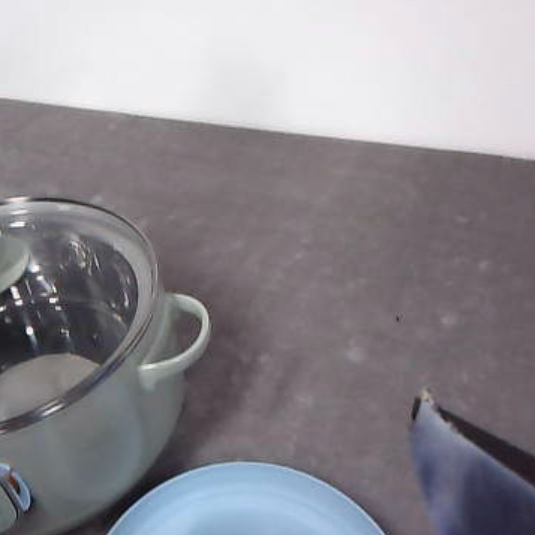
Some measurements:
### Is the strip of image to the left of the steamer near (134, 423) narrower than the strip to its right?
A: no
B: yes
B

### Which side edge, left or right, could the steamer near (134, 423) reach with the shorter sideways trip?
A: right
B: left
B

